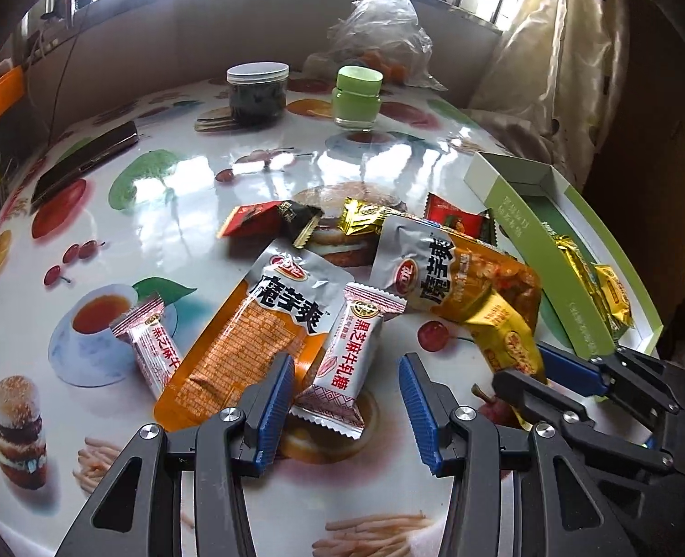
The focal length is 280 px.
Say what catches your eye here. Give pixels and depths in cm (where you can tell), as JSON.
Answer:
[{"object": "dark jar", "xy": [258, 94], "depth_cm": 24.4}, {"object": "orange konjac pouch", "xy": [255, 343], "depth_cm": 12.1}, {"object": "phone", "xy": [86, 165]}, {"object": "plastic bag", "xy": [379, 37]}, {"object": "pink-white nougat packet", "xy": [353, 348], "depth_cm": 12.1}, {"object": "green jar", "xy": [358, 97], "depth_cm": 24.9}]

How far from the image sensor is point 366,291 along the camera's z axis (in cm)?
14.5

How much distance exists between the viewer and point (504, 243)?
0.207m

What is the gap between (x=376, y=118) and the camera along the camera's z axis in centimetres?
30.6

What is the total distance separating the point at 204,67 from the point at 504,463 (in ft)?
2.021

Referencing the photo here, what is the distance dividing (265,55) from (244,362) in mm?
544

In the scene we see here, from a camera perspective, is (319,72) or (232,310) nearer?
(232,310)

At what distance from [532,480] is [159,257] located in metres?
0.211

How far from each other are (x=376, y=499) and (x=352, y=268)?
0.128 meters

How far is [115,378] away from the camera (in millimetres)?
107

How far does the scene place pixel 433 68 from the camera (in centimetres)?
51.1

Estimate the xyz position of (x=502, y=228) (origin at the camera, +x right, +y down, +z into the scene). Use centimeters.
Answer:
(14.1, -4.6, 21.7)

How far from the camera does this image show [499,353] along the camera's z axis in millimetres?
121

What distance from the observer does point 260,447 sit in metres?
0.067

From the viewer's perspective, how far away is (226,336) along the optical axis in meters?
0.118

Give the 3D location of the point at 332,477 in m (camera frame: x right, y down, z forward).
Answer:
(-0.005, 0.089, 0.104)

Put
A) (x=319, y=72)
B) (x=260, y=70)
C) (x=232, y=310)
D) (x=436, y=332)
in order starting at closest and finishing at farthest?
1. (x=232, y=310)
2. (x=436, y=332)
3. (x=260, y=70)
4. (x=319, y=72)

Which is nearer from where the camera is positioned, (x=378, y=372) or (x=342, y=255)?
(x=378, y=372)
